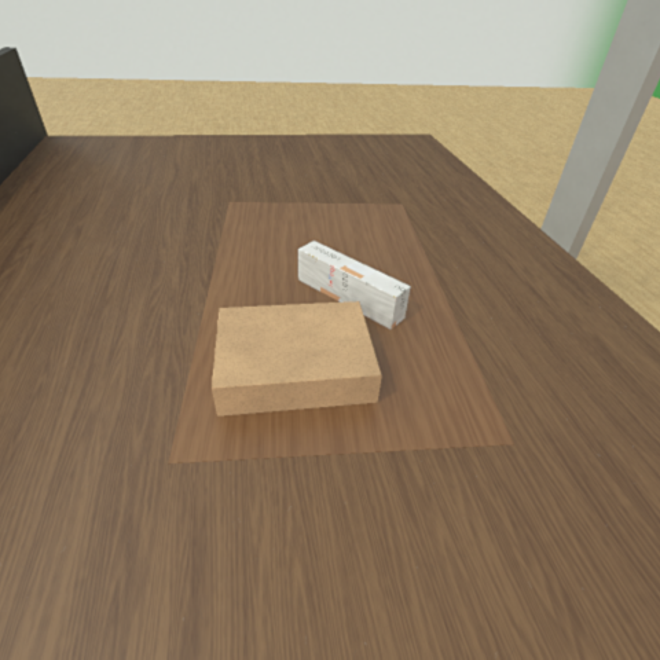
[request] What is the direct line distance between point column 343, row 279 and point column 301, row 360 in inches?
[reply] 6
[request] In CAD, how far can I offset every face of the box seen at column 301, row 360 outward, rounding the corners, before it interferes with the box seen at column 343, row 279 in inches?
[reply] 1
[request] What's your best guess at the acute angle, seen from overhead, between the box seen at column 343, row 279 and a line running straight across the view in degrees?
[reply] 41
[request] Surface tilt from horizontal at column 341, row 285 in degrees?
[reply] 90
